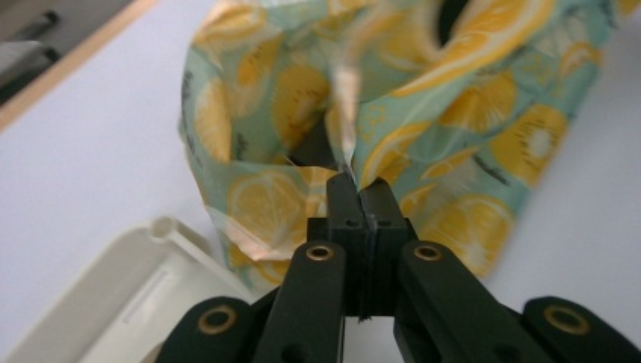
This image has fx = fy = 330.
Operator: What's the z-distance of the surface at (222, 112) from the camera?
Robot: 9.6 centimetres
Operator: What's the z-distance of the surface at (375, 348) from the camera?
Robot: 16.1 centimetres
Operator: What's the z-distance of the surface at (232, 70) from the camera?
Robot: 11.8 centimetres
Operator: What's the z-distance of the surface at (59, 242) from the camera?
Robot: 23.1 centimetres
Operator: What's the z-distance of the surface at (238, 103) from the camera?
Robot: 13.0 centimetres
Operator: What's the z-distance of the surface at (200, 21) from the camera?
Robot: 32.6 centimetres
